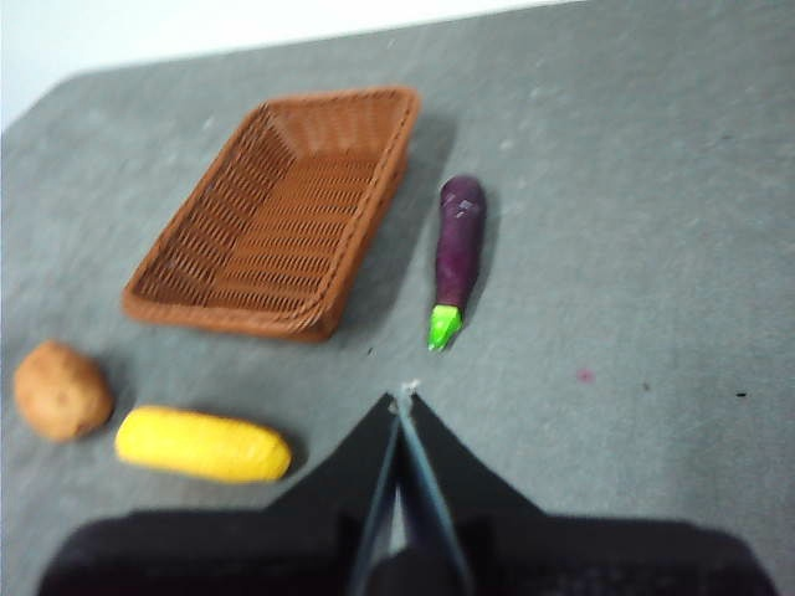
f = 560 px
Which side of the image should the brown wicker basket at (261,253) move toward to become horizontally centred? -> right
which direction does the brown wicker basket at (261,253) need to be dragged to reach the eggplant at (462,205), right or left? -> right
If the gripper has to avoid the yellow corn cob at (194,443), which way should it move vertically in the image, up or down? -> up
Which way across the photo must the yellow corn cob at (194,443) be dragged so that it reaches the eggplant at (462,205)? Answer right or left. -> right
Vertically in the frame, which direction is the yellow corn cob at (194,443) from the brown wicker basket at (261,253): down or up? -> down
